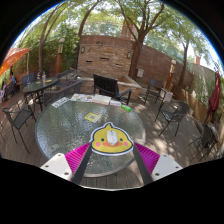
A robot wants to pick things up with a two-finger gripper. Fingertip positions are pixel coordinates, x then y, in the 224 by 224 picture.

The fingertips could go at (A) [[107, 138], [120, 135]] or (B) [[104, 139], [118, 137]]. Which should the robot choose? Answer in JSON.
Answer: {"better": "B", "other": "finger_hits_object"}

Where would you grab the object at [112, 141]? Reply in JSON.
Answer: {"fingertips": [[105, 137], [118, 138]]}

